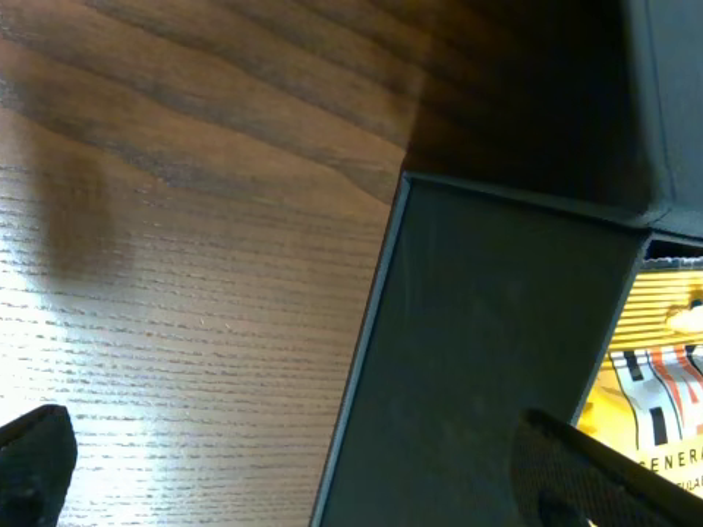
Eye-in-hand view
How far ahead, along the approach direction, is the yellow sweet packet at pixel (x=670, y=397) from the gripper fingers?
Approximately 2.7 centimetres

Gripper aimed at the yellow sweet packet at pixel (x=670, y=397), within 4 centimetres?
No

